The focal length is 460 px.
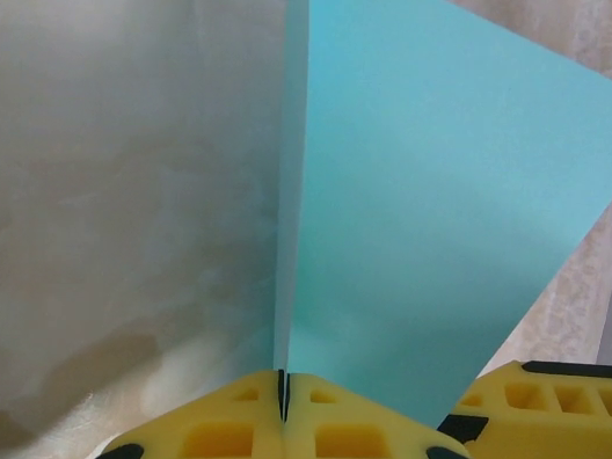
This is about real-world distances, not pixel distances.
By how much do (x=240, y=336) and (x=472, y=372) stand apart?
0.058m

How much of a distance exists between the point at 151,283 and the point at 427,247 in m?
0.060

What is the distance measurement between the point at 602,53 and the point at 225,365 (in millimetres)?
332

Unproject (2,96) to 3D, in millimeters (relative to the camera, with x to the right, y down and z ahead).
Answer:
(-48, -21, 70)

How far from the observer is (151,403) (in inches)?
4.01

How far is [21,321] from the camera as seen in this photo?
0.078 m

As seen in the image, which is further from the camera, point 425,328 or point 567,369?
point 567,369

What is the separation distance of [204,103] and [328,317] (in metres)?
0.056

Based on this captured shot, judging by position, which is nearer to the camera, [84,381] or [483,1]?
[84,381]

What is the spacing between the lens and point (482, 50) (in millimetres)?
88

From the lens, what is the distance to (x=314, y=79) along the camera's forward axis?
9.2 centimetres

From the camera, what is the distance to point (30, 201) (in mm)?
76

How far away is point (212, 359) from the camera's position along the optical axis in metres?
0.113

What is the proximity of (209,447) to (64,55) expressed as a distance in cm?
7.0

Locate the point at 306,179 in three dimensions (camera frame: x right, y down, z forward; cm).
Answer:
(0.0, -1.1, 9.8)

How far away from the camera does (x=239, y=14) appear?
99 mm

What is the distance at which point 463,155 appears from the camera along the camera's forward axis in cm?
9.3

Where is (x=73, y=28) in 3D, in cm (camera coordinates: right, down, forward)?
(-4.0, -3.4, 7.5)

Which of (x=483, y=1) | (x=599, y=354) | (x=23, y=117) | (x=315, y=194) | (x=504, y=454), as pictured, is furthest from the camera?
(x=599, y=354)

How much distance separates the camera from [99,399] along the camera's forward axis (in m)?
0.092

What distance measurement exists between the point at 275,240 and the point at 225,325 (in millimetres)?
25

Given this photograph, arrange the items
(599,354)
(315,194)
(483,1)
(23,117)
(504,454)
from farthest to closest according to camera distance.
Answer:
(599,354), (483,1), (504,454), (315,194), (23,117)

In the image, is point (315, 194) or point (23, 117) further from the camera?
point (315, 194)
